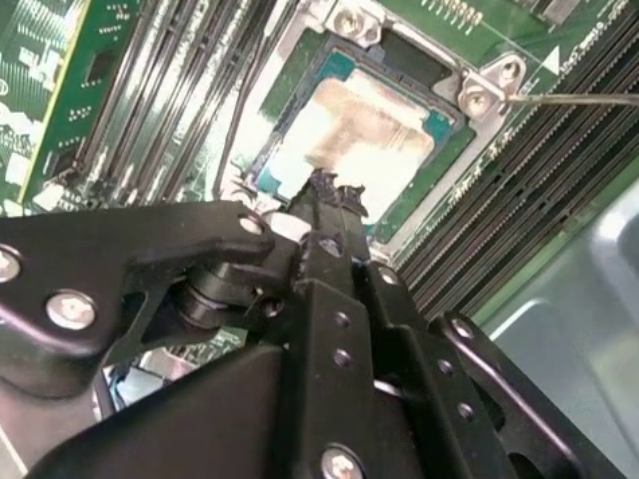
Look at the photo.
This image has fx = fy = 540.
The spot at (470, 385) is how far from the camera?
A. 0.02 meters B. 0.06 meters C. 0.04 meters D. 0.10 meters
D.
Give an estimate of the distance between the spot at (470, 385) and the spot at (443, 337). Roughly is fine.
0.02 meters
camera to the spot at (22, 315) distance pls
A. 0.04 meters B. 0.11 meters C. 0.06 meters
C.
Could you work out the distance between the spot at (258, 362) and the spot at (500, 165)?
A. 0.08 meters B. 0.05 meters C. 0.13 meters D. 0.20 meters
C.
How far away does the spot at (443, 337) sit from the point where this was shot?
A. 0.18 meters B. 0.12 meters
B.
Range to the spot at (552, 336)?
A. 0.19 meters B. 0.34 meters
A.
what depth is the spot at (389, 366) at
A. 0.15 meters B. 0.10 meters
B.
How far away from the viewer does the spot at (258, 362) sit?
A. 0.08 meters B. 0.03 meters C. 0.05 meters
A.
